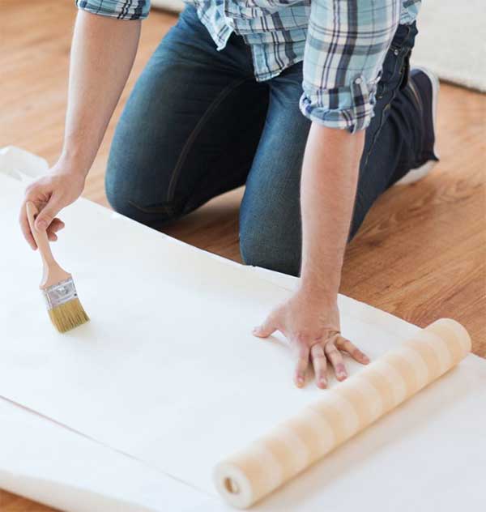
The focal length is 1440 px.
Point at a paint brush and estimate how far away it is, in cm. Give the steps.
Pixel: (57, 283)
Edge pixels: (27, 202), (73, 327)
Apparent size = sqrt((73 - 27)^2 + (327 - 202)^2) = 133 px
Real size: about 20.2 cm
Depth = focal length * real size / apparent size = 1440 * 20.2 / 133 = 218.7 cm
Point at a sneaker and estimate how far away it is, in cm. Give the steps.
Pixel: (429, 114)
Edge pixels: (420, 179), (427, 70)
Apparent size = sqrt((427 - 420)^2 + (179 - 70)^2) = 109 px
Real size: about 21.1 cm
Depth = focal length * real size / apparent size = 1440 * 21.1 / 109 = 278.8 cm
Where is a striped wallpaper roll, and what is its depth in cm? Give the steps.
Pixel: (340, 413)
Edge pixels: (221, 493), (464, 330)
Apparent size = sqrt((464 - 221)^2 + (493 - 330)^2) = 293 px
Real size: about 39.9 cm
Depth = focal length * real size / apparent size = 1440 * 39.9 / 293 = 196.1 cm
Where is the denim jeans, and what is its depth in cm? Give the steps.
Pixel: (245, 140)
Edge pixels: (113, 140), (419, 140)
Apparent size = 419 - 113 = 306 px
Real size: about 55.6 cm
Depth = focal length * real size / apparent size = 1440 * 55.6 / 306 = 261.6 cm
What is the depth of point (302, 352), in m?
2.10
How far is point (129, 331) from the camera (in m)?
2.19
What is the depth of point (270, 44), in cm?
240.7
